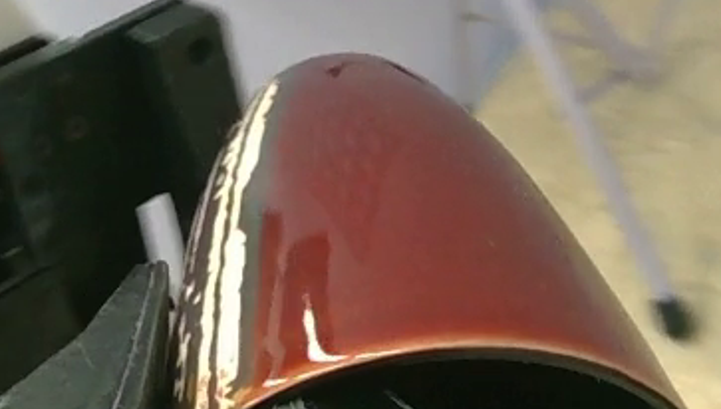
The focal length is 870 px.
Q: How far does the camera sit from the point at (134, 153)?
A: 0.213 m
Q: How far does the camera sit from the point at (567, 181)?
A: 0.722 m
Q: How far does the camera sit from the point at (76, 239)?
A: 0.207 m
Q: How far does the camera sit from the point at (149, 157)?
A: 0.218 m
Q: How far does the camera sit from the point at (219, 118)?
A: 0.208 m
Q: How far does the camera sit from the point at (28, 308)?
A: 0.210 m
